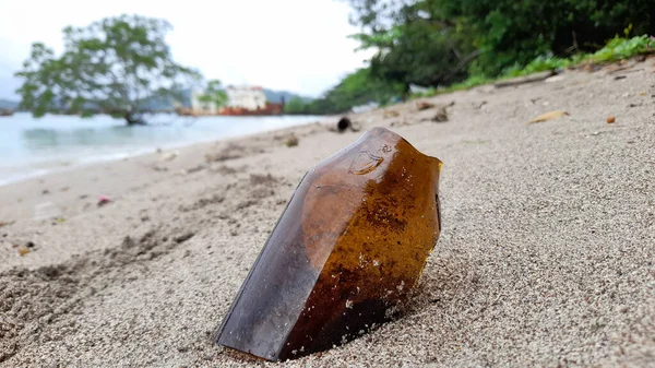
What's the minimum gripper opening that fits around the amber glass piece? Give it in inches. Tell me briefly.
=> The real width of the amber glass piece is roughly 2.7 inches.
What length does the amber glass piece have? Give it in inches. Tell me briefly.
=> In real life, the amber glass piece is about 4.7 inches long.
